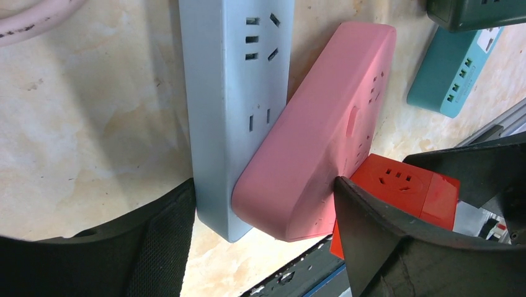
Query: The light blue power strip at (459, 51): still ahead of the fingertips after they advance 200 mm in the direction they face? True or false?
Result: False
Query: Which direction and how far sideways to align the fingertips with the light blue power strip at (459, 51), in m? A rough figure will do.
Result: Right by 0.16 m
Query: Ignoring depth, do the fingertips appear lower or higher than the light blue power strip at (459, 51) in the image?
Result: Lower
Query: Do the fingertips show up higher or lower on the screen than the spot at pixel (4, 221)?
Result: Higher
